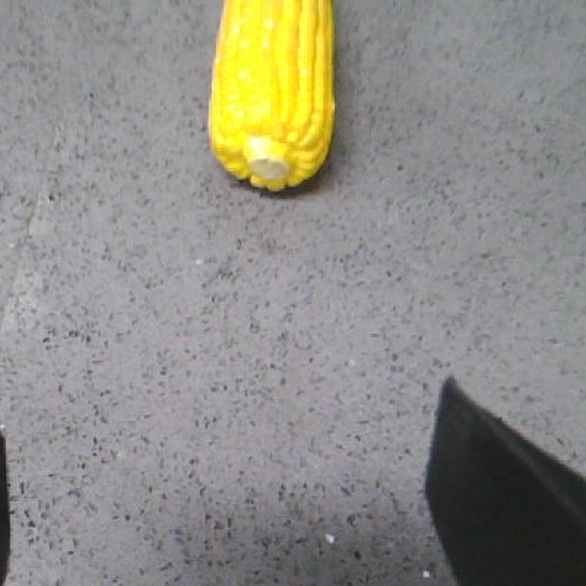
How far is the yellow corn cob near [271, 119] in front of your fingers, counting only the direction they point (cm)? Roughly is fine. approximately 18 cm
how far left or right do the fingers have to go to be in line with the yellow corn cob
In cm, please. Roughly is fine. 2 cm right
